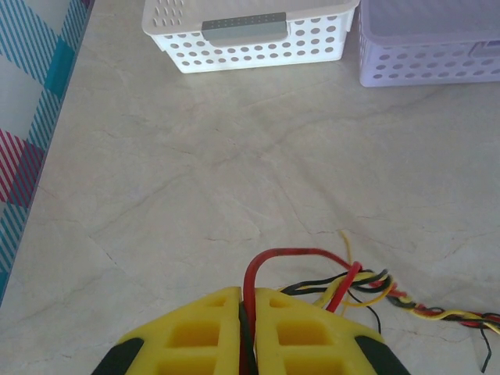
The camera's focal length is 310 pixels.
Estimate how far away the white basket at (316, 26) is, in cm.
31.2
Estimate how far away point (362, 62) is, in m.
0.302
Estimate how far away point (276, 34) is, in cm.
29.8
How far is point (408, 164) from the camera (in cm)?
29.6
